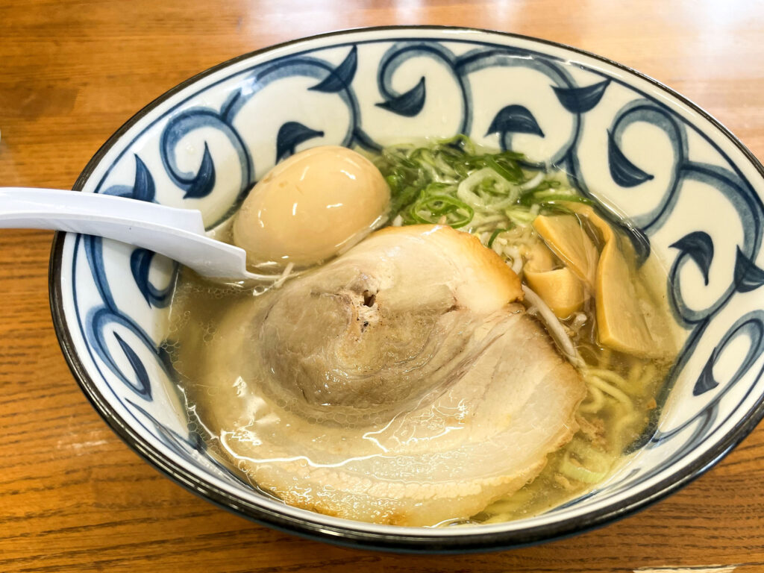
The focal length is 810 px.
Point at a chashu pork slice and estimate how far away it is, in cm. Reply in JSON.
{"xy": [392, 384], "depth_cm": 25.5}
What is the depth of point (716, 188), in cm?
27.6
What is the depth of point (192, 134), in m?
0.300
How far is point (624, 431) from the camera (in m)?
0.260
